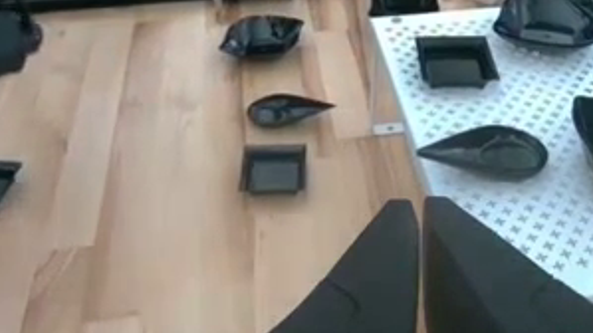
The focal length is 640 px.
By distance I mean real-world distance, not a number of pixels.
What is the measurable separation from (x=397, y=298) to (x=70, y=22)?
873 mm

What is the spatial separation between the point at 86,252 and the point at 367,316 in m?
0.56

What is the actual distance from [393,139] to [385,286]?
607 mm

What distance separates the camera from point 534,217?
41.5 centimetres

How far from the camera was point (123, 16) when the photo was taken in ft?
2.84

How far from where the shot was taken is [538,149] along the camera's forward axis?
0.43m

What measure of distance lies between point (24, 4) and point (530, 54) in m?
0.67

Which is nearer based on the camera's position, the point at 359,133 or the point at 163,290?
the point at 163,290

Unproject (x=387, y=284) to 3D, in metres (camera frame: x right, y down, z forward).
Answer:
(0.010, 0.013, 0.073)

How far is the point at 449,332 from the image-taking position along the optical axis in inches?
3.34

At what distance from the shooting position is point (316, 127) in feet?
2.27

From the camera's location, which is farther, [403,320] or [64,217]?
[64,217]

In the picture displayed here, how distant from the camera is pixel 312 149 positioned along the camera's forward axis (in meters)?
0.67

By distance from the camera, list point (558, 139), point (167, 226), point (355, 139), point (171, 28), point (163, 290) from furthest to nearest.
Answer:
point (171, 28)
point (355, 139)
point (167, 226)
point (163, 290)
point (558, 139)

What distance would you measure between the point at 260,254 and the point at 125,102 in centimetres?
27.2

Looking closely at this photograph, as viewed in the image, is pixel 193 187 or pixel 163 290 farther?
pixel 193 187

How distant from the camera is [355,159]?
2.147ft

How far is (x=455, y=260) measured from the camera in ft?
0.27

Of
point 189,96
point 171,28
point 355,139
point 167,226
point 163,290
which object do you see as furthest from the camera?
point 171,28

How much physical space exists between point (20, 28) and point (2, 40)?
0.081ft

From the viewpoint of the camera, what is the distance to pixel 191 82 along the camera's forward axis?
760mm

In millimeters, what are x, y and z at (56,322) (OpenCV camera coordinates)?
(-190, 123, 547)

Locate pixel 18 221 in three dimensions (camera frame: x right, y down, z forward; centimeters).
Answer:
(-25.3, 4.8, 62.5)
